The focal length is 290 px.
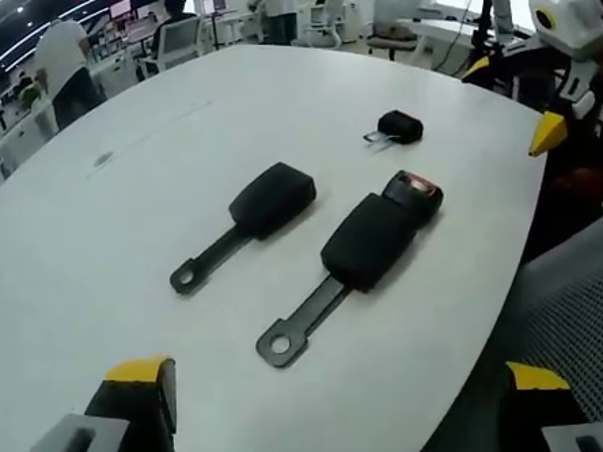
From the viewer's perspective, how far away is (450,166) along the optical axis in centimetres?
29.6

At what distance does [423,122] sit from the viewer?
36.6 cm

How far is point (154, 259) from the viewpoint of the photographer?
0.755 ft

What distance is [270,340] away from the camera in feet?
0.586

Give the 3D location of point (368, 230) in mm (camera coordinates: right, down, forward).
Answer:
(50, 3, 212)

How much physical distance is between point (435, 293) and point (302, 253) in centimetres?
10.8

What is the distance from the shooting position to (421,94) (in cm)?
44.2

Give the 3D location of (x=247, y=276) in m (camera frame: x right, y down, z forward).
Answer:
(-0.041, 0.038, 0.216)

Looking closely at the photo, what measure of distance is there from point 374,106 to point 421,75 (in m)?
0.242

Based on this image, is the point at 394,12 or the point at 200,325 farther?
the point at 394,12

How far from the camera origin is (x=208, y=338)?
18.1 cm

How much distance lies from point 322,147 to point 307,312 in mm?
208

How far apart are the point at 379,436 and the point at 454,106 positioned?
0.480m

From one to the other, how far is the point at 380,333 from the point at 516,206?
0.210 m

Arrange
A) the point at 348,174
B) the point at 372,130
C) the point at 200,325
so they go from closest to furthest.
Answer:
the point at 200,325
the point at 348,174
the point at 372,130

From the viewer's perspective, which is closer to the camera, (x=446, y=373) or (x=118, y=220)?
(x=446, y=373)

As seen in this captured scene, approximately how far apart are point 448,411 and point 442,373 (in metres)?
0.027

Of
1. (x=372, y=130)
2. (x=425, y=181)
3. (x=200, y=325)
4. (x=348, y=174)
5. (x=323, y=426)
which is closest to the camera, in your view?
(x=323, y=426)

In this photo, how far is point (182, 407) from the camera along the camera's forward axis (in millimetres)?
147

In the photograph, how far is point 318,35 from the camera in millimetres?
3311

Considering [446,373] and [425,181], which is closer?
[446,373]

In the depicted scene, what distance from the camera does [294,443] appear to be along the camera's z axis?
133 mm

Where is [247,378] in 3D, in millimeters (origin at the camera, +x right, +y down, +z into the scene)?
(-36, 96, 163)
